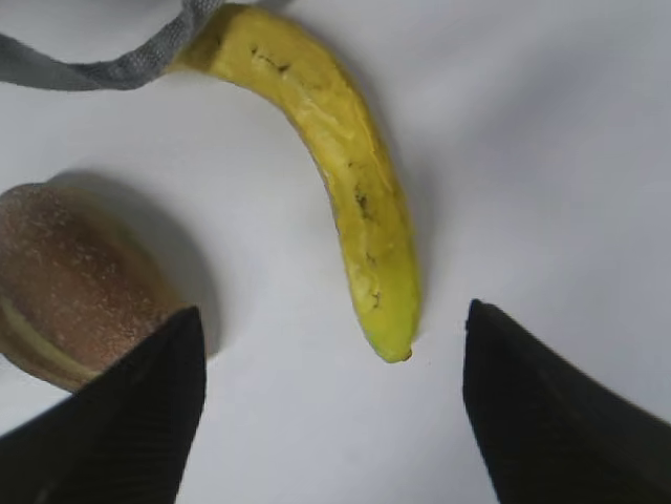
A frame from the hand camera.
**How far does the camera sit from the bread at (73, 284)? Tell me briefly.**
Around 20.9 cm.

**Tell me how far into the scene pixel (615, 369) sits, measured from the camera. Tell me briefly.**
Pixel (615, 369) sits about 27.3 cm away.

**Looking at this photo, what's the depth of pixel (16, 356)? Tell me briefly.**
That's 21.5 cm.

